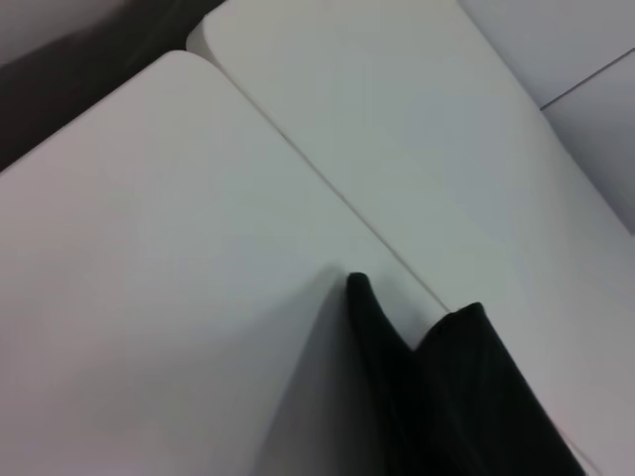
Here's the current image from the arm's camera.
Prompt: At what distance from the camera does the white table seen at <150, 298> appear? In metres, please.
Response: Approximately 0.233 m.

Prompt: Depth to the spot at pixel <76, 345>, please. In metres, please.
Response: Approximately 0.204 m.

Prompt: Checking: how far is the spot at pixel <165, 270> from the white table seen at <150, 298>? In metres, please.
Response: Approximately 0.016 m.

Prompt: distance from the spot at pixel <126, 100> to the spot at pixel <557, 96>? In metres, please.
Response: Approximately 0.739 m.

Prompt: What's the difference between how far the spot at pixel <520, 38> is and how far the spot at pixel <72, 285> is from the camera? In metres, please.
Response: Approximately 0.615 m.

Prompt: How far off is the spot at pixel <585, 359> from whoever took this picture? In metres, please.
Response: Approximately 0.540 m.

